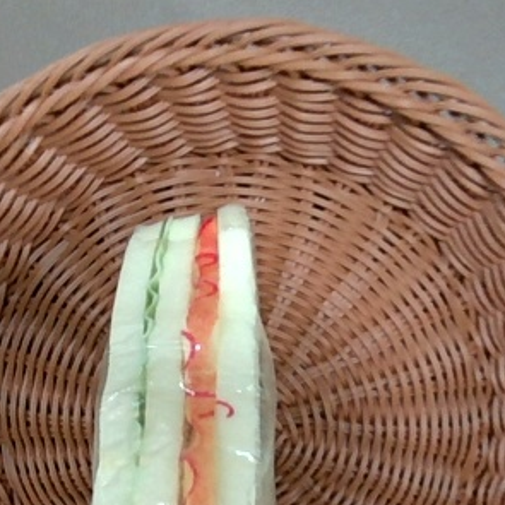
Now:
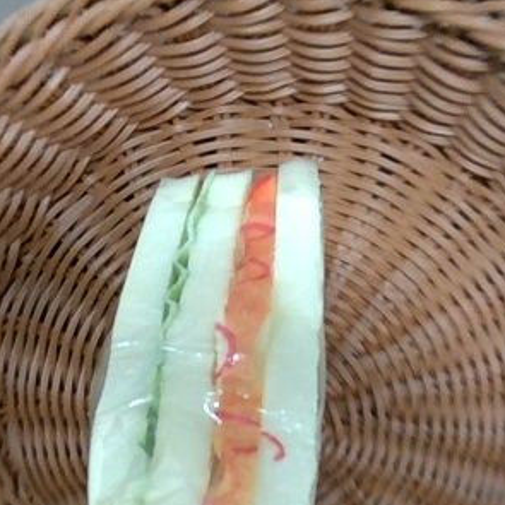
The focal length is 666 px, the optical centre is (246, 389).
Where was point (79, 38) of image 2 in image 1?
[50, 113]
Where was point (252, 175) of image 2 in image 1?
[200, 218]
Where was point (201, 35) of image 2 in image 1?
[152, 104]
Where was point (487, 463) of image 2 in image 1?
[425, 454]
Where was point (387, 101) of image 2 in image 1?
[315, 149]
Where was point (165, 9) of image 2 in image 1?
[120, 87]
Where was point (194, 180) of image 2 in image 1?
[158, 225]
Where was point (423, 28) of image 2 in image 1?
[335, 91]
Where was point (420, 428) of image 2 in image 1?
[364, 427]
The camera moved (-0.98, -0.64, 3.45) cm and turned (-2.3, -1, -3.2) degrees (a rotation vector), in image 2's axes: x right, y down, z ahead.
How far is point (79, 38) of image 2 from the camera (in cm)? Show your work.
Same point in image 1: (50, 113)
Lens distortion: small
With the camera's turn undone = (50, 113) rotated by (2.3, 1, 3.2) degrees = (76, 72)
Disparity in y = 72 - 38 = 34 px
Pixels from centre = 72 - 389 = -317 px
Depth = (focal length * move down - pixels from centre * move ahead) / disparity = (666 * (-0.64) - (-317) * 3.45) / 34 = (-426.24 - (-1093.65)) / 34 = 667.41 / 34 = 19.6 cm
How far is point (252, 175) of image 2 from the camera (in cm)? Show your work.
Same point in image 1: (200, 218)
Lens distortion: small
With the camera's turn undone = (200, 218) rotated by (2.3, 1, 3.2) degrees = (222, 187)
Disparity in x = 222 - 252 = -30 px
Pixels from centre = 222 - 246 = -24 px
Depth = (focal length * move right - pixels from centre * move ahead) / disparity = (666 * (-0.98) - (-24) * 3.45) / (-30) = (-652.68 - (-82.8)) / (-30) = -569.88 / (-30) = 19.0 cm
